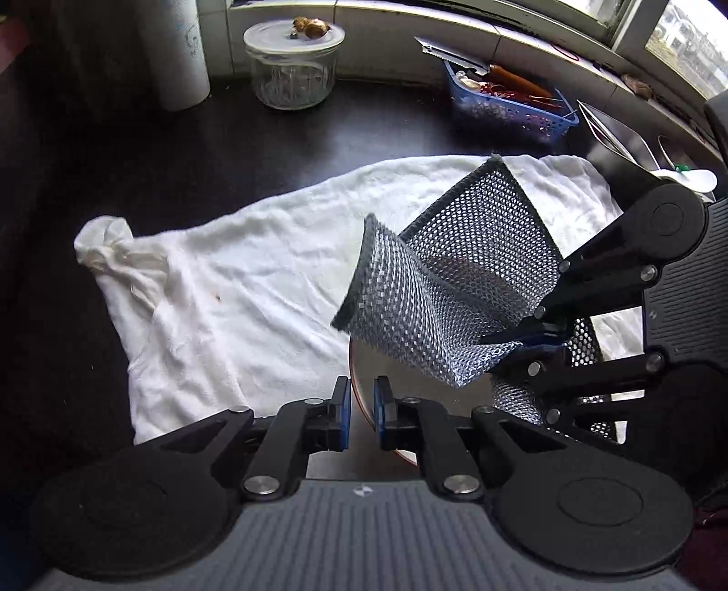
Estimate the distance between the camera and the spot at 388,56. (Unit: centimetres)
About 33.6 centimetres.
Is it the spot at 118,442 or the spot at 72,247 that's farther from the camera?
The spot at 72,247, it's more distant.
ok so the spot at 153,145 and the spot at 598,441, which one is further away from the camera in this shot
Probably the spot at 153,145.
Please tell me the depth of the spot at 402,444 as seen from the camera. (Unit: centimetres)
I'd say 10.1 centimetres.
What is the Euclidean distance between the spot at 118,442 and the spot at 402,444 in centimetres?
The distance is about 20.2 centimetres.
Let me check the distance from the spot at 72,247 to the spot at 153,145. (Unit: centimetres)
Around 14.0 centimetres, point to point.
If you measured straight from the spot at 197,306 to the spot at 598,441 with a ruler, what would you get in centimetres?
roughly 23.6 centimetres
